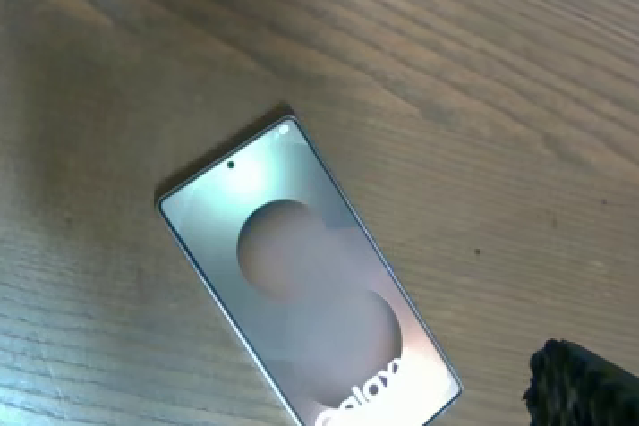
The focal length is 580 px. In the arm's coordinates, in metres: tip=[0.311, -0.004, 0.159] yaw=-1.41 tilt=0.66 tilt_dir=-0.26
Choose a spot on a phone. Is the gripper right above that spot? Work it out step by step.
Phone: pixel (272, 237)
Spot straight below the gripper: (135, 296)
Gap right in the image ≈ 0.059 m
Gap up in the image ≈ 0.026 m
Image right, in the arm's axes = (cos(yaw), sin(yaw)) = (cos(-1.41), sin(-1.41)) = (0.160, -0.987)
Image up, in the arm's axes = (-sin(yaw), cos(yaw)) = (0.987, 0.160)
Move = gap right × image right + gap up × image up = 0.059 × (0.160, -0.987) + 0.026 × (0.987, 0.160) = (0.035, -0.054) m
New position = tip + move = (0.311, -0.004) + (0.035, -0.054) = (0.346, -0.058) m
Distance to move = √(0.035² + (-0.054)²) = 0.064 m
Lined up (within 0.02 m)? 0.064 ≥ 0.02, so no
